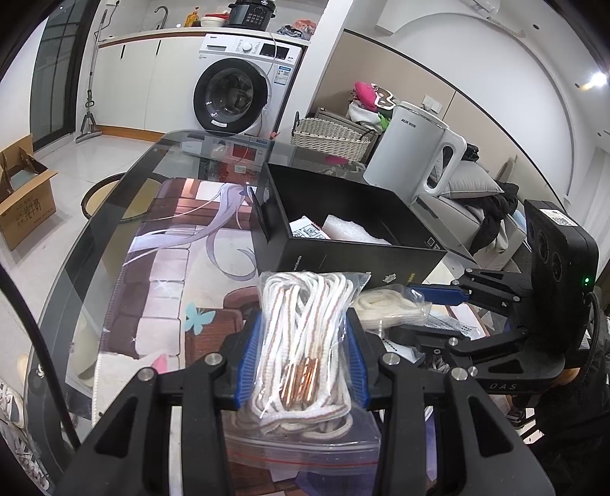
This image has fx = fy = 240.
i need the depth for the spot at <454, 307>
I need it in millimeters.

271 mm

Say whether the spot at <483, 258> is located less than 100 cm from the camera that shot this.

no

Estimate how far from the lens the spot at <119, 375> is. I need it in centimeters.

10.1 cm

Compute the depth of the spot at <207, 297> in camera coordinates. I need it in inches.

6.8 in

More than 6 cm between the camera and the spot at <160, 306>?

yes

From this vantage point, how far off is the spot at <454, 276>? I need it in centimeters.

34.3 cm

